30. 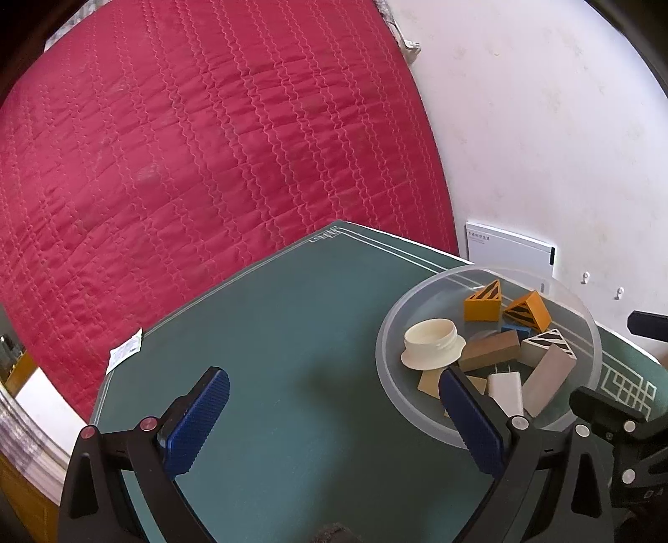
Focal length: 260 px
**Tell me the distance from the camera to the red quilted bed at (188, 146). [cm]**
49.9

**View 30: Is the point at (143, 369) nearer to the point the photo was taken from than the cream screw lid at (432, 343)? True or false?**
False

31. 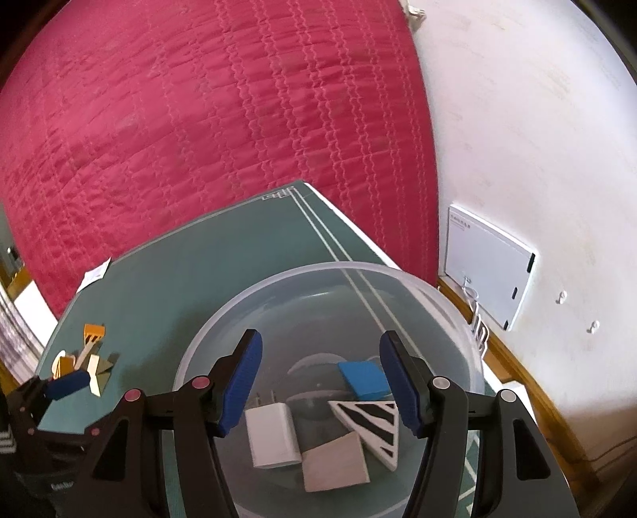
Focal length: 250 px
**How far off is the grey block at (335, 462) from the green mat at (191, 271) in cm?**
36.3

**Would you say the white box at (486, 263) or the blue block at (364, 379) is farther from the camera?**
white box

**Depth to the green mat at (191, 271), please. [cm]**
37.1

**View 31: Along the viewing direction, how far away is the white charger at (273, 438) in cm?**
12.4

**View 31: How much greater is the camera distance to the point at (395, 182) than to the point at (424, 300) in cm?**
56.7

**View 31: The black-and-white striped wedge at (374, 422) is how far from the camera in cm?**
11.5

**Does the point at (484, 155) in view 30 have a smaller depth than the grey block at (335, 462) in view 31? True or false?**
False

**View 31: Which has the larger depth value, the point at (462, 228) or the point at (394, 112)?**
point at (462, 228)

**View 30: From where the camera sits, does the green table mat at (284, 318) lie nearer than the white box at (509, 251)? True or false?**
True

